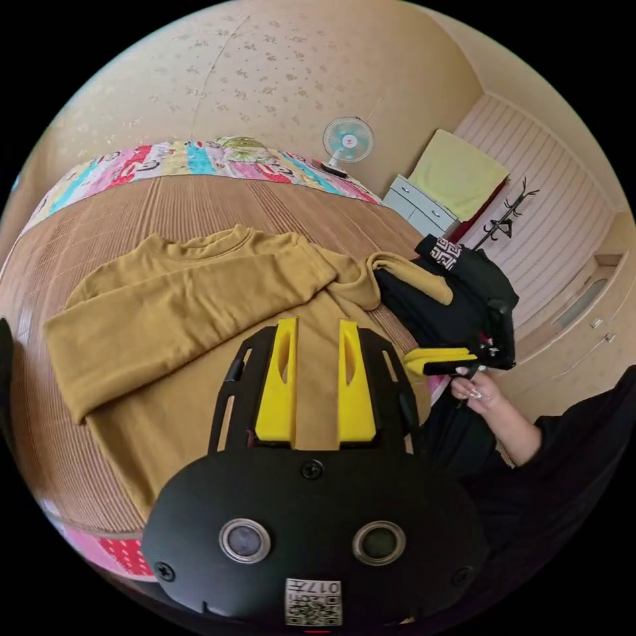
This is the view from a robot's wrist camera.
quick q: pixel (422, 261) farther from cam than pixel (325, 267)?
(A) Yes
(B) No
A
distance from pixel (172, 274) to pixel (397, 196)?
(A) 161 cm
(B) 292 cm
B
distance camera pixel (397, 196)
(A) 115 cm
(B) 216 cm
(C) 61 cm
B
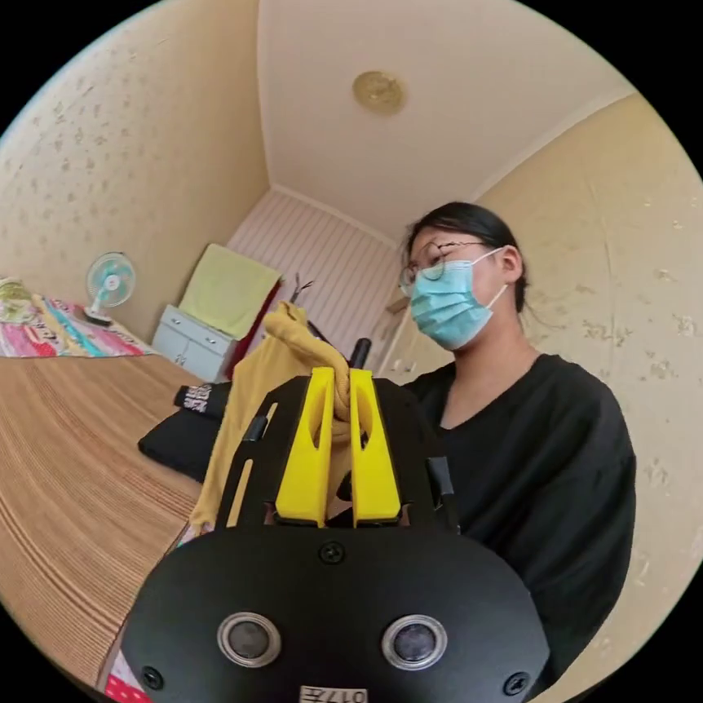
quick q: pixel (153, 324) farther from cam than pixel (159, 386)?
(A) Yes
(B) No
A
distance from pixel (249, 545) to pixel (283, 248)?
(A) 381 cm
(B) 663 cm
A
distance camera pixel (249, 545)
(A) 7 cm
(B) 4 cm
B
